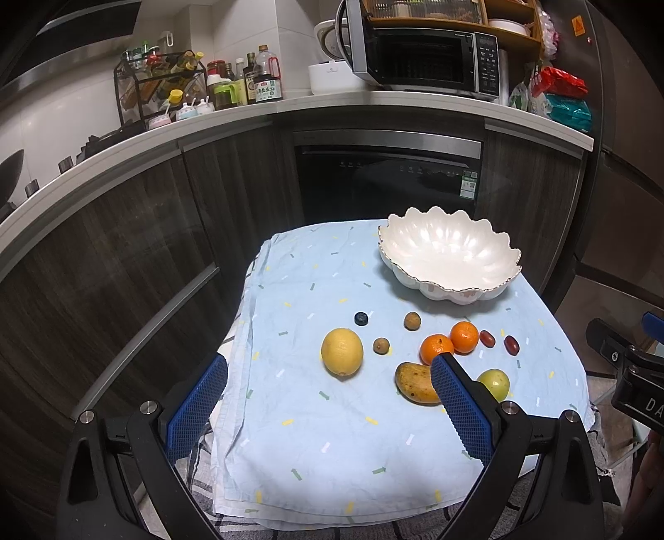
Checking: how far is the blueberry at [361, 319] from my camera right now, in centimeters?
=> Roughly 38 centimeters
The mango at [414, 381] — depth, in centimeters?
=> Roughly 27 centimeters
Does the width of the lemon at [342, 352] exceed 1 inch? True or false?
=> True
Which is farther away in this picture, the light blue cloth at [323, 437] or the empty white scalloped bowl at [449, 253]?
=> The empty white scalloped bowl
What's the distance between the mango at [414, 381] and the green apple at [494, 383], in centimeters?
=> Roughly 10 centimeters
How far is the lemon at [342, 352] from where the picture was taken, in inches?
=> Roughly 12 inches
